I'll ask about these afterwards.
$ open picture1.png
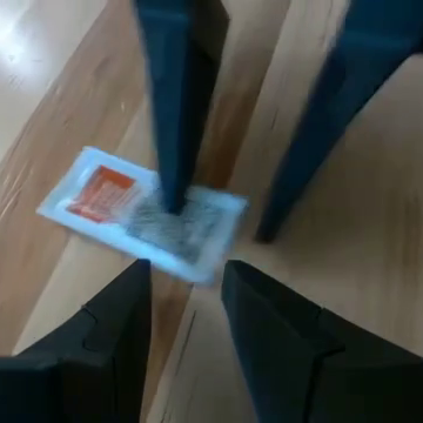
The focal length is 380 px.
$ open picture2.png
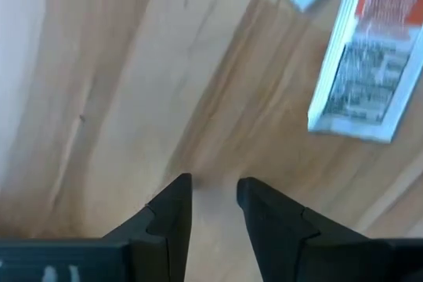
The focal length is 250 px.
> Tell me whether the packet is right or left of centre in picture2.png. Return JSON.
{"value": "right"}
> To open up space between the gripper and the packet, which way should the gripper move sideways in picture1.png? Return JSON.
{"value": "right"}
